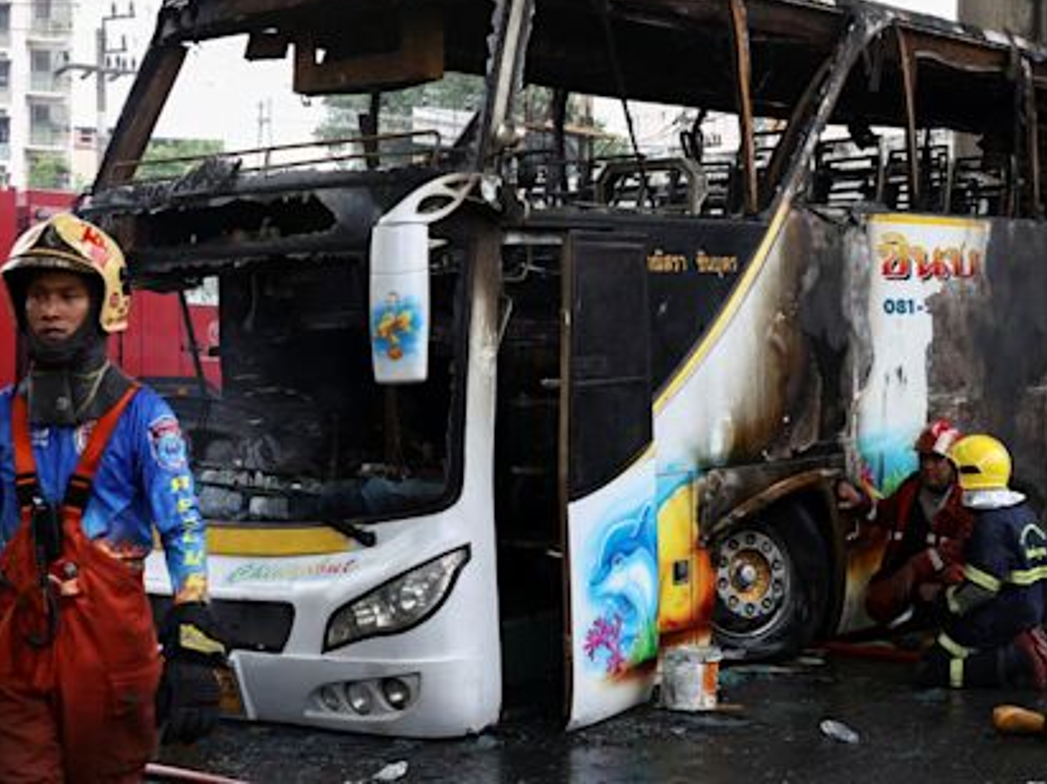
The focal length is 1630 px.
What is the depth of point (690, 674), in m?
7.29
